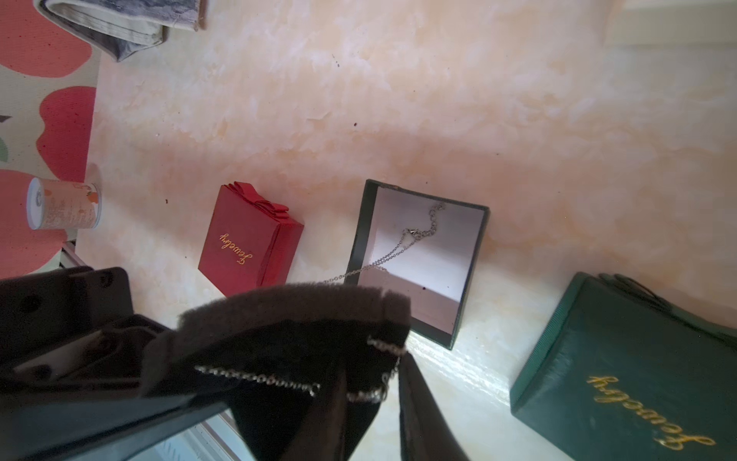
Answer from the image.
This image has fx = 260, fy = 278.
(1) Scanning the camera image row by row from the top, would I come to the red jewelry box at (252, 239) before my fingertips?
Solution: yes
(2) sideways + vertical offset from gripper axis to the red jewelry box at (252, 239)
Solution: left: 102 millimeters, then down: 22 millimeters
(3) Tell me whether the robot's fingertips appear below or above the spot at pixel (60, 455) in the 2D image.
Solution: above
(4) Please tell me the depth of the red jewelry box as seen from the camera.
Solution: approximately 220 millimeters
